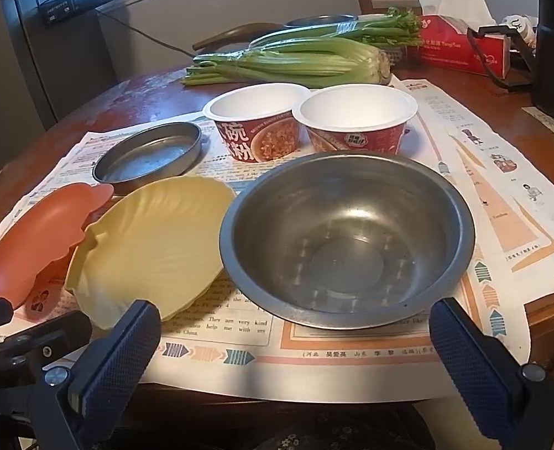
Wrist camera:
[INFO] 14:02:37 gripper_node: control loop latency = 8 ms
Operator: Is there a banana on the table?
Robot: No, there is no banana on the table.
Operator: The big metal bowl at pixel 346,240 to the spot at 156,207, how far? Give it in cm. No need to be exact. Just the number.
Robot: 17
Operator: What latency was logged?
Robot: The logged control loop latency was 8 ms.
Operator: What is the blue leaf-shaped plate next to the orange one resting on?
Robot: It's yellow, not blue, and rests on paper.
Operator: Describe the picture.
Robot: A wooden table covered with printed paper holds a large metal bowl, yellow and orange plates, a round dark pan, two paper instant-food bowls and a bunch of green celery, with gripper fingers in the foreground.
